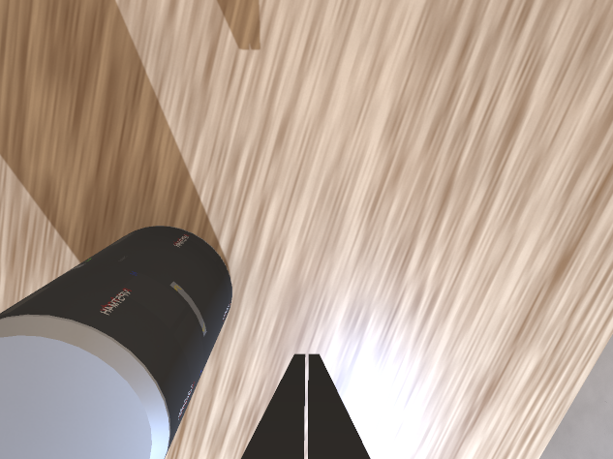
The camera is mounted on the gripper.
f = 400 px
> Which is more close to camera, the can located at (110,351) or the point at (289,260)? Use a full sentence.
Looking at the can located at (110,351) and the point at (289,260), what sits nearer the lens is the can located at (110,351).
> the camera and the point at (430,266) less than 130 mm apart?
No.
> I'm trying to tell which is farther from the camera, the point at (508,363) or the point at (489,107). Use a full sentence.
Checking the point at (508,363) against the point at (489,107), the farther from the camera turns out to be the point at (508,363).
